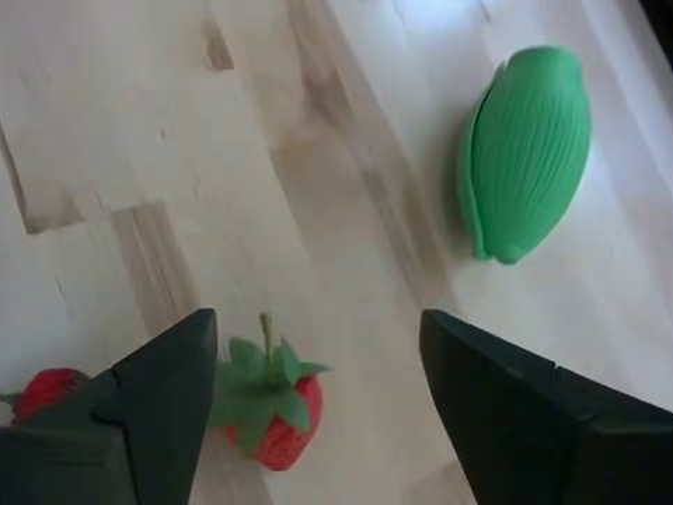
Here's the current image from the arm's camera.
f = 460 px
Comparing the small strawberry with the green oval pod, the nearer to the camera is the small strawberry.
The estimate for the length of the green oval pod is 9.2 cm.
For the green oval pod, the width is 4.9 cm.
